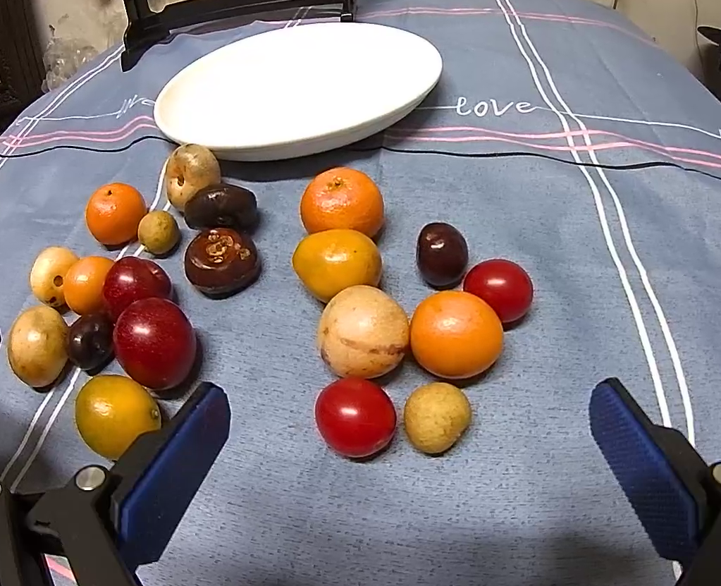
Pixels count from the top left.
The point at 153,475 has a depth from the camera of 73mm.
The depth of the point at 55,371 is 193mm.
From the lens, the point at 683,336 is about 178mm away.
